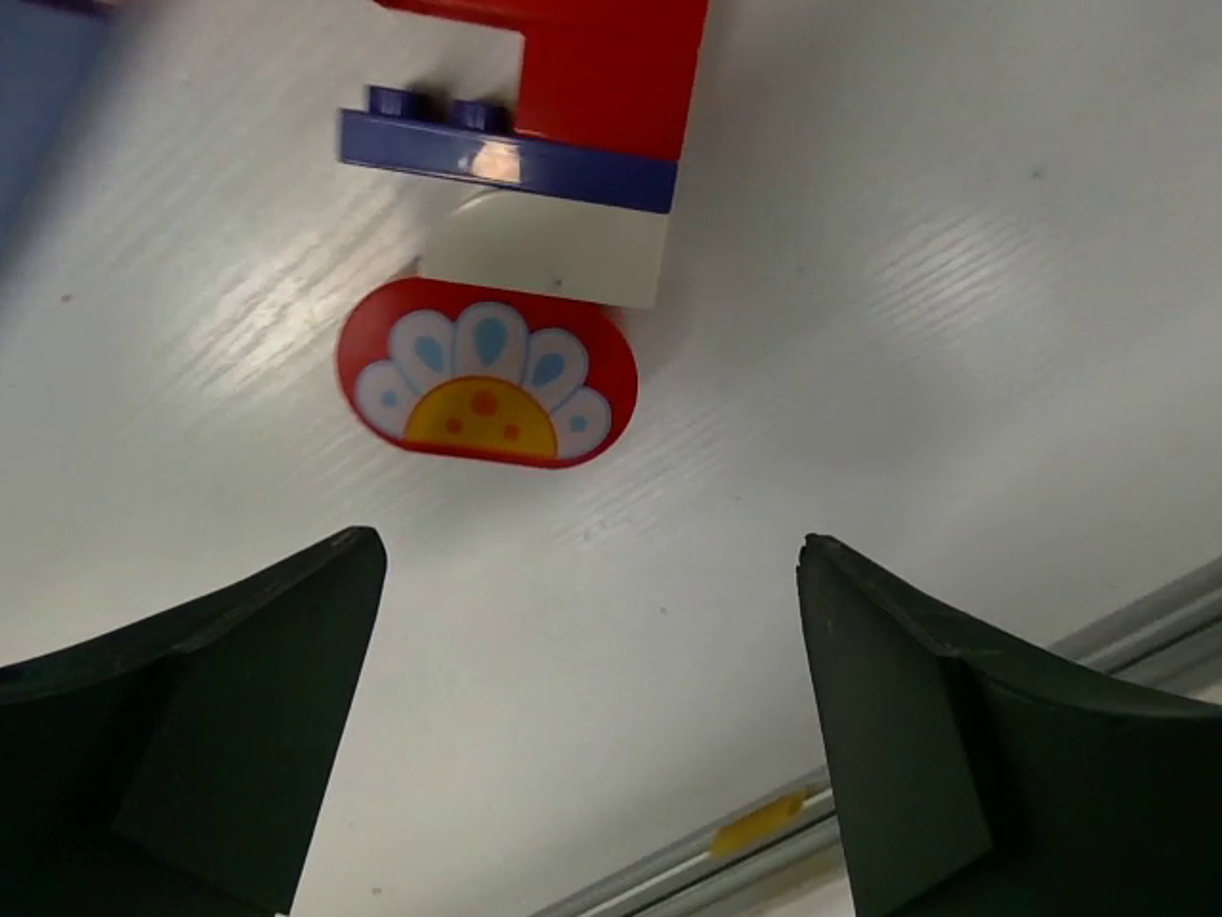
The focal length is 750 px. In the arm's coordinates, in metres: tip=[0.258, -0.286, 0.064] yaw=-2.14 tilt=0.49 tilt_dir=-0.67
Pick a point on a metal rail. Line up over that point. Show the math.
Metal rail: pixel (715, 879)
Where the gripper would land: (578, 451)
Error right in the picture ≈ 0.048 m
Error up in the picture ≈ -0.173 m
Picture right, in the arm's axes = (cos(yaw), sin(yaw)) = (cos(-2.14), sin(-2.14)) = (-0.539, -0.842)
Picture up, in the arm's axes = (-sin(yaw), cos(yaw)) = (0.842, -0.539)
Move = error right × picture right + error up × picture up = 0.048 × (-0.539, -0.842) + (-0.173) × (0.842, -0.539) = (-0.172, 0.053) m
Goal = tip + move = (0.258, -0.286) + (-0.172, 0.053) = (0.086, -0.233) m
Distance to move = √((-0.172)² + 0.053²) = 0.180 m
Lined up to begin with (within 0.02 m)? 0.180 ≥ 0.02, so no
